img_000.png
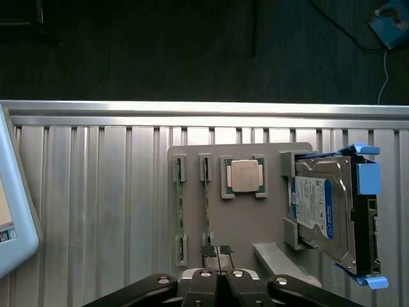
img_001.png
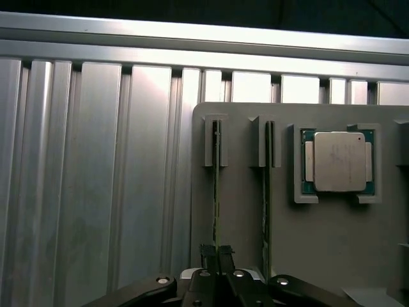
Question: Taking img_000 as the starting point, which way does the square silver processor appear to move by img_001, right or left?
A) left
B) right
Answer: B)

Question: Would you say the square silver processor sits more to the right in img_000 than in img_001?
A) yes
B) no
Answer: B)

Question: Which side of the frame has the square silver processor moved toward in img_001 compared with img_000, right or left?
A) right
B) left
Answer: A)

